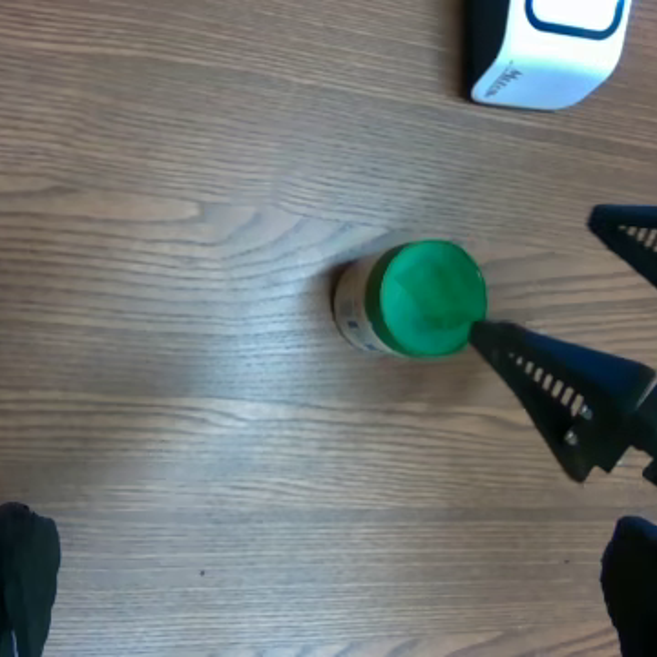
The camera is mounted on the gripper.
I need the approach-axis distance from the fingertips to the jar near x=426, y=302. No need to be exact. About 23 centimeters
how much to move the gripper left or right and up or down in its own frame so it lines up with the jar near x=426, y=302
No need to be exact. Right by 6 centimeters, down by 6 centimeters
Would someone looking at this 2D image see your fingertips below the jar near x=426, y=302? Yes
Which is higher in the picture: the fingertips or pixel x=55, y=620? The fingertips
